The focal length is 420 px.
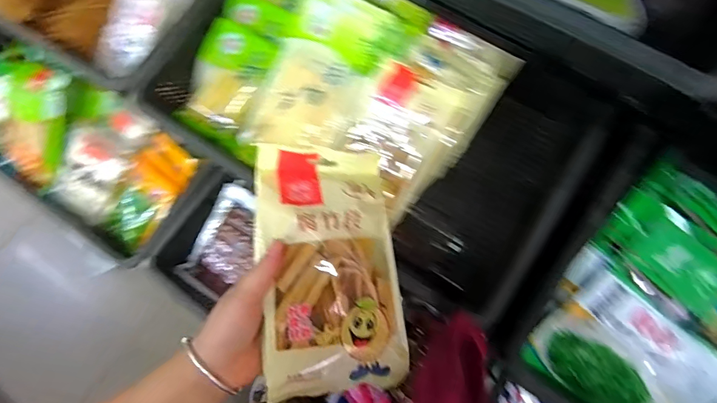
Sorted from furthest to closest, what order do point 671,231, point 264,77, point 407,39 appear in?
1. point 264,77
2. point 407,39
3. point 671,231

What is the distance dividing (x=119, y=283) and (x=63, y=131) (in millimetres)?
1341

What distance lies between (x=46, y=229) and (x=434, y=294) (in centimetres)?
181.7

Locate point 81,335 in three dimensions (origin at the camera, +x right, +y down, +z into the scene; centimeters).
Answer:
(-124.6, 60.4, 189.1)

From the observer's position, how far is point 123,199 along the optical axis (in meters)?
0.832

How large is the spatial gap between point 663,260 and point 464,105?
0.286 metres

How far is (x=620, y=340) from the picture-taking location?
46.9 cm

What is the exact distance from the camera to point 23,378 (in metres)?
1.776

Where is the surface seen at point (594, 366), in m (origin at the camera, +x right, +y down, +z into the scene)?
(0.282, 0.198, 0.495)

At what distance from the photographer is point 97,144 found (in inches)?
32.56

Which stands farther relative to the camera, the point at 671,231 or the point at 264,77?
the point at 264,77

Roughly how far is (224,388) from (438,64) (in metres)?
0.444

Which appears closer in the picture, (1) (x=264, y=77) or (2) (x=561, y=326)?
(2) (x=561, y=326)

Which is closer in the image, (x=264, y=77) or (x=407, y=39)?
(x=407, y=39)

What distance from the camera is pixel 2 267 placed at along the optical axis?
1665 millimetres

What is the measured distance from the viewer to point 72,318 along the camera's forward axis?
185.8cm

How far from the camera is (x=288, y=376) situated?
32.4 centimetres

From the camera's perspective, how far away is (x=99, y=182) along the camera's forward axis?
0.820 m

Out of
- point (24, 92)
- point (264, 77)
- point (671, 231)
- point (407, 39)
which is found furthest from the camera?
point (24, 92)

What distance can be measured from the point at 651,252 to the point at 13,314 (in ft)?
7.189

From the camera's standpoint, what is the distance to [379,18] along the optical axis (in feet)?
1.965

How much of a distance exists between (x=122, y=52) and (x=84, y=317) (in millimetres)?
1672

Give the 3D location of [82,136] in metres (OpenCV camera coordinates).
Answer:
(-0.537, -0.126, 0.825)
